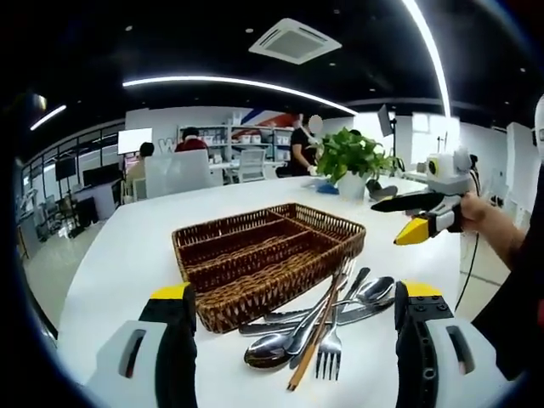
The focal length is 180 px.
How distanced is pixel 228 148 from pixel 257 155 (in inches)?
104.49

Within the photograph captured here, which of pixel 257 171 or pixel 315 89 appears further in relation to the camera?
pixel 315 89

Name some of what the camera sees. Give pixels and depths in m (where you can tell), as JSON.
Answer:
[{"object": "white table", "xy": [119, 255]}, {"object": "fork", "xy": [330, 353], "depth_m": 0.148}]

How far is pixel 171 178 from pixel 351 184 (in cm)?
101.9

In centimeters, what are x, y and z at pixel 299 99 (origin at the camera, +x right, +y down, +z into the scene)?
(36.9, -337.4, 477.7)

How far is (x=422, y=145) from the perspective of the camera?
3.633 m

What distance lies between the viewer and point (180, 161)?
3.191ft

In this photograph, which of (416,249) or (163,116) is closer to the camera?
(416,249)

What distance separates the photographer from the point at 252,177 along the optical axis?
2885 mm

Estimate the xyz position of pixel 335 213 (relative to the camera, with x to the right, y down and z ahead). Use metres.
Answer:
(0.165, 0.014, 0.610)

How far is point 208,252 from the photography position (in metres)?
0.317

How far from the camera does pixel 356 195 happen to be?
2.628 feet

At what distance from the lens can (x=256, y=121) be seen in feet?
16.841

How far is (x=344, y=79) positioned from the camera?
3094mm

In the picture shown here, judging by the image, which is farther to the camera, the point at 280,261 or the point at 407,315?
the point at 280,261

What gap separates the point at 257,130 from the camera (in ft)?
17.038

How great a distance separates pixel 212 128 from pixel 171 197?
4637mm

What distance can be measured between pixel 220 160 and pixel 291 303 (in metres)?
5.430
